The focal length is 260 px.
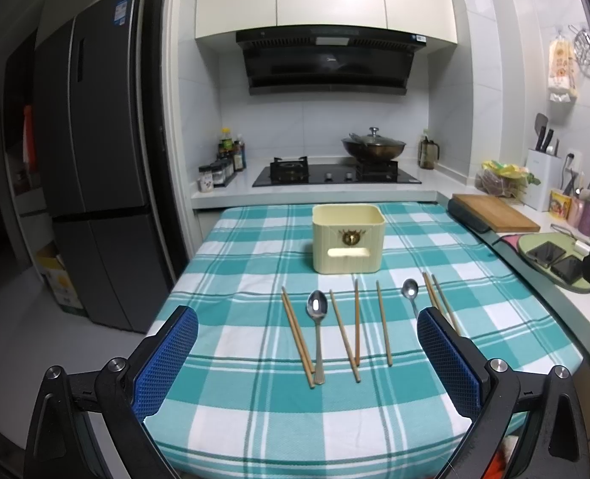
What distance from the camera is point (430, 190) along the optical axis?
969 millimetres

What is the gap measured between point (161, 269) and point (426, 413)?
3.763ft

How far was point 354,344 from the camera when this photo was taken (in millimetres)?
405

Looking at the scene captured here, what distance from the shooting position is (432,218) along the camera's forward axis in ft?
2.785

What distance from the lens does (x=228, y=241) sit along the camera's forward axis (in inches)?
30.27

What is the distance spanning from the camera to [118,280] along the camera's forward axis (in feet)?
3.768

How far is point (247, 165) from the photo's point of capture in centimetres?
151.2

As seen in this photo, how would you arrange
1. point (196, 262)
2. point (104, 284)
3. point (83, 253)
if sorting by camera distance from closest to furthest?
point (196, 262)
point (83, 253)
point (104, 284)

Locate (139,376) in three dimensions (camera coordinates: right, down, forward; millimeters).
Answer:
(-49, 43, 64)

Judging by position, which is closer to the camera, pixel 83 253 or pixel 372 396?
pixel 372 396

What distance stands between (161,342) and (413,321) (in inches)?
17.99

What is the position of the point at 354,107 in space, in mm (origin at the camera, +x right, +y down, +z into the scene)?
(334, -756, 1344)

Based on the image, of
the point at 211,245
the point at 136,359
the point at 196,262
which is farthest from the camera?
the point at 211,245

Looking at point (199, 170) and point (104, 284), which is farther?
point (104, 284)

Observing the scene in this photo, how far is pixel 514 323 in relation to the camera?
367 millimetres

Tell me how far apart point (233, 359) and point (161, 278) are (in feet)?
2.964

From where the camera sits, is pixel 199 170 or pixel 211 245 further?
pixel 199 170

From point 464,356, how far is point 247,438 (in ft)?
1.016

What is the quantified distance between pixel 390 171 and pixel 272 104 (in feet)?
2.485

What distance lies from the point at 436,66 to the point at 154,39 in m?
1.416

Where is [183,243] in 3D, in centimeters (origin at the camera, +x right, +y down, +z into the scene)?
(-46.2, 1.6, 102.2)

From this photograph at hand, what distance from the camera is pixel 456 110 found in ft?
3.337

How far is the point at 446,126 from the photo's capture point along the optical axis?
114.8 centimetres
